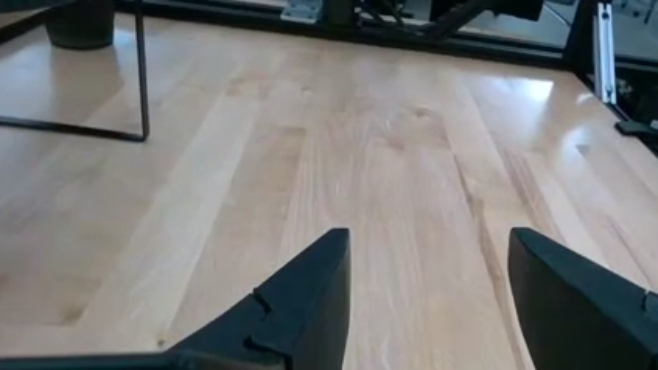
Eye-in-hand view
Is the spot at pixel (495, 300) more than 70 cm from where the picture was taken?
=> nope
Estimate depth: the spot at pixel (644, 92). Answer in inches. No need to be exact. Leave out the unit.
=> 30
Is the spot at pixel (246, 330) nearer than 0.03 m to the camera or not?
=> nope
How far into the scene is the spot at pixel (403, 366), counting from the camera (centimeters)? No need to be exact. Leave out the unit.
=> 27
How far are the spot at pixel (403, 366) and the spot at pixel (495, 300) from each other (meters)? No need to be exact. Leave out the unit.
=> 0.08
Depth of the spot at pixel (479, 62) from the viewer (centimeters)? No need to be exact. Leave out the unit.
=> 71
